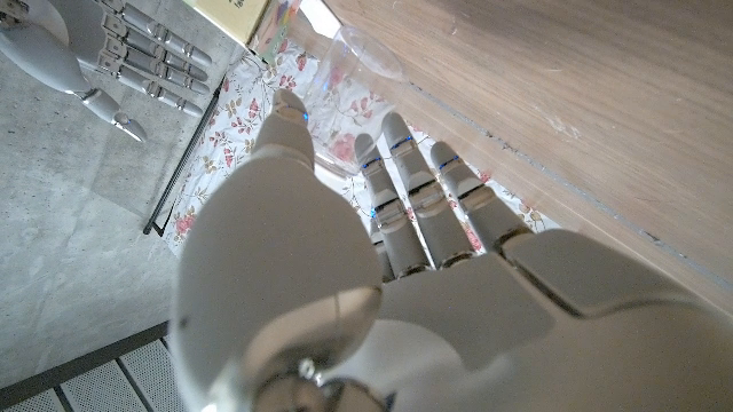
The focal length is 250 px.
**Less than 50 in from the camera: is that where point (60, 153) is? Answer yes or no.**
Yes

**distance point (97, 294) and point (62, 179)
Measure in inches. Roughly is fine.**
22 in

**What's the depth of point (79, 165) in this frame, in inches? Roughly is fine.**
29 in

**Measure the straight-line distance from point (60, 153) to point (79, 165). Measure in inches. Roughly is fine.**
2 in

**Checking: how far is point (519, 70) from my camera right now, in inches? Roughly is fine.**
7 in

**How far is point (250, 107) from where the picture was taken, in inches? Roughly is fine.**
32 in

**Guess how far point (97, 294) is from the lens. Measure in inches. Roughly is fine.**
41 in

